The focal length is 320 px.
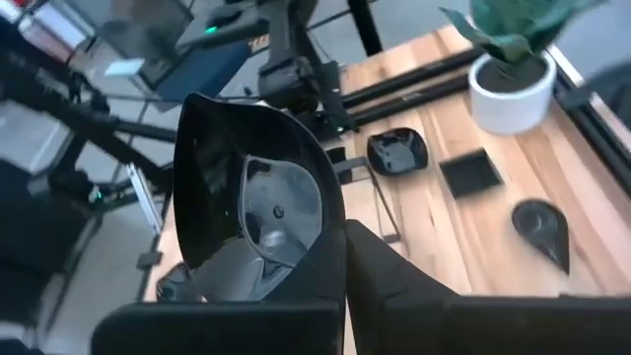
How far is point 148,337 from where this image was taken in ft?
0.117

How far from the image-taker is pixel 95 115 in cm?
54.9

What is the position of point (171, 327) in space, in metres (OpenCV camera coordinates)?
(-0.016, 0.016, 0.035)

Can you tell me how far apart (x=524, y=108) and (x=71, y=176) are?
88.6 centimetres

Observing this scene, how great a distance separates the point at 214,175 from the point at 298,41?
0.498 meters

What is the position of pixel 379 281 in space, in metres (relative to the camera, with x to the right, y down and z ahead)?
(0.014, 0.021, 0.067)

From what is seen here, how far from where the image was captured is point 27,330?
6.496 ft

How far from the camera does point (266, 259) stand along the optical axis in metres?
0.135

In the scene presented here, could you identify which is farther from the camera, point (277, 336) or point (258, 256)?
point (258, 256)

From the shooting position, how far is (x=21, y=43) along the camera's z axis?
1.656ft

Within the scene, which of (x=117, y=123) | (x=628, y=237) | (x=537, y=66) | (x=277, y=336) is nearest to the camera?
(x=277, y=336)

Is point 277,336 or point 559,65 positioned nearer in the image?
point 277,336

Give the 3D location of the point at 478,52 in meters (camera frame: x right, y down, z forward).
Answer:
(0.271, -0.209, 0.519)

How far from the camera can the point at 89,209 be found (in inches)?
30.43

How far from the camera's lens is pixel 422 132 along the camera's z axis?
1.666 feet

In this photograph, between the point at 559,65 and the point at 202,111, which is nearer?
the point at 202,111

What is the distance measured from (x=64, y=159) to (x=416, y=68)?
781 millimetres

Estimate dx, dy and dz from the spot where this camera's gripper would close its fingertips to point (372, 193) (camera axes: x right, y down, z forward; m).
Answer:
(0.079, 0.002, 0.380)

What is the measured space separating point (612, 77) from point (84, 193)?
992 mm

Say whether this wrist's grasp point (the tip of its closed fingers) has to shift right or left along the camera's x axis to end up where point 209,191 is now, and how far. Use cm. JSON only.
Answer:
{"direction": "left", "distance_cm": 5.6}

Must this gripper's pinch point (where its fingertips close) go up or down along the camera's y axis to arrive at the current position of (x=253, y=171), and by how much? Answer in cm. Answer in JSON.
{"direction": "up", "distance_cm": 2.3}

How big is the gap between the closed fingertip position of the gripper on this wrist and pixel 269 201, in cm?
4.0

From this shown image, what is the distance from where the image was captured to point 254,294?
132 millimetres

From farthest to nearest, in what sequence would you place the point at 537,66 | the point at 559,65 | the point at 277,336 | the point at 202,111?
the point at 559,65 → the point at 537,66 → the point at 202,111 → the point at 277,336

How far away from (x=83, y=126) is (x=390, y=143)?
0.526m

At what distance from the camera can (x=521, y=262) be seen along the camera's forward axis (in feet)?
1.167

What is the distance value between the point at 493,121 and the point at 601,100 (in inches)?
4.85
